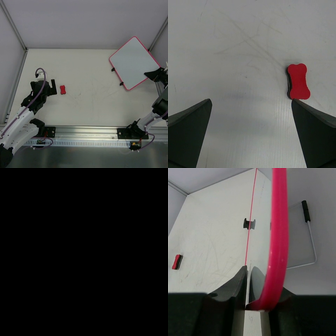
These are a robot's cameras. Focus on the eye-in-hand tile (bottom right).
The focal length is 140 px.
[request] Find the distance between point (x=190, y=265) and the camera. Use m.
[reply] ~0.565m
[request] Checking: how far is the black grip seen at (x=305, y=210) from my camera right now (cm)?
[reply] ~29.6cm
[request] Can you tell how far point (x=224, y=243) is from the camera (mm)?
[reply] ~461mm
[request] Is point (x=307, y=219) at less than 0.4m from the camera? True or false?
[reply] true
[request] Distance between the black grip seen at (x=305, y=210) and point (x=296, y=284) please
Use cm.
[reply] ~16.0cm
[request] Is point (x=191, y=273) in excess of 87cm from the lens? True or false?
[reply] false
